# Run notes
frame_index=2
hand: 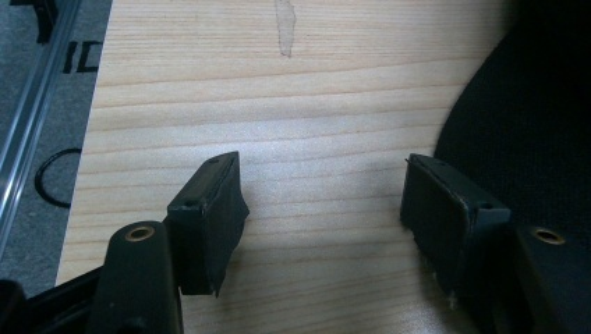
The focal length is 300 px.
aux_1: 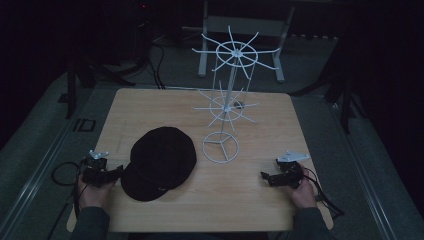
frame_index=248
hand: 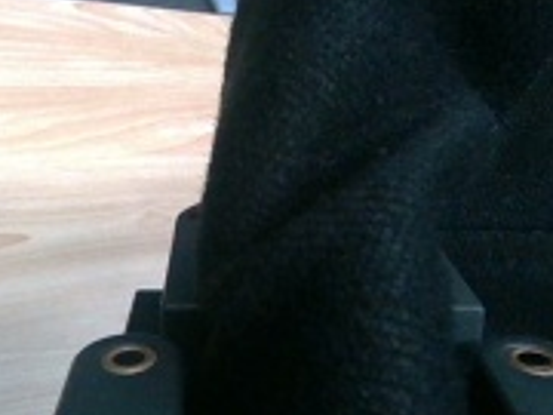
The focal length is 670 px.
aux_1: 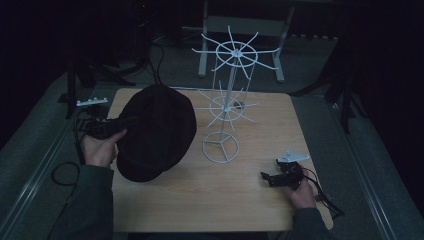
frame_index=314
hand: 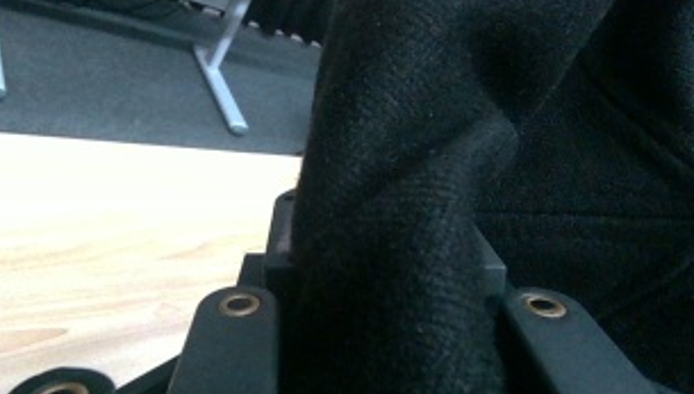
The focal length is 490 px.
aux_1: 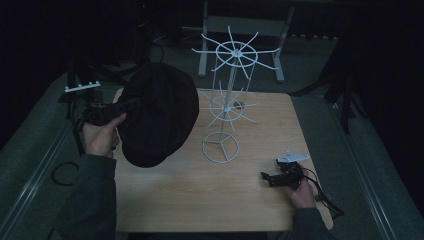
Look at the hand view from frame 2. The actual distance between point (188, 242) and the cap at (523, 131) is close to 12.1 cm.
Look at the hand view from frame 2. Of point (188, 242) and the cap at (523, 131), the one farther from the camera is the cap at (523, 131).
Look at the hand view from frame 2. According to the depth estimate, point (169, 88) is 12.3 cm from the camera.
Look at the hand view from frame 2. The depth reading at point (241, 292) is 9.7 cm.
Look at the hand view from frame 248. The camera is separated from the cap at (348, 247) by 7.3 cm.
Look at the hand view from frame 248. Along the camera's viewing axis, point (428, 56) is 8.8 cm out.
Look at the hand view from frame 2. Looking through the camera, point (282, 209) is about 10.7 cm away.
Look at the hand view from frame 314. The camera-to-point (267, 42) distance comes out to 239.0 cm.
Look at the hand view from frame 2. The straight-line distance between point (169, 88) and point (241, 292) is 8.4 cm.
